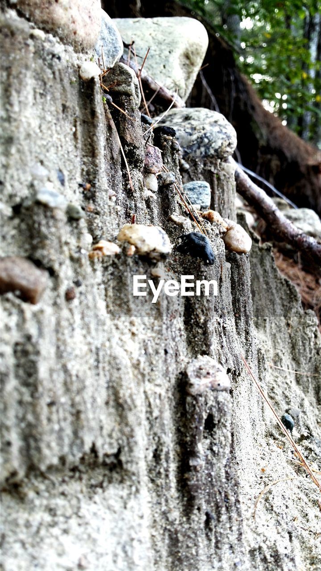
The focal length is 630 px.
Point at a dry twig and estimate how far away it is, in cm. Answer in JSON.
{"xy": [282, 426], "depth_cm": 52.6}
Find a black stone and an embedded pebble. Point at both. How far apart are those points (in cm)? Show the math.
Black stone: at (197, 247), depth ≈ 49.1 cm
Embedded pebble: at (146, 240), depth ≈ 44.9 cm
Gap in the image plane ≈ 3.9 cm
Depth gap = 49.1 - 44.9 = 4.2 cm
Distance = √(gap in the image plane² + depth gap²) = √(3.9² + 4.2²) = 5.7 cm
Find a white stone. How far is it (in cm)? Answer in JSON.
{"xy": [168, 48], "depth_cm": 72.5}
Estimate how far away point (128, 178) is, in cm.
49.6
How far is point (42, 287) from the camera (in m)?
0.393
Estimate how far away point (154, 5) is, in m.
0.986
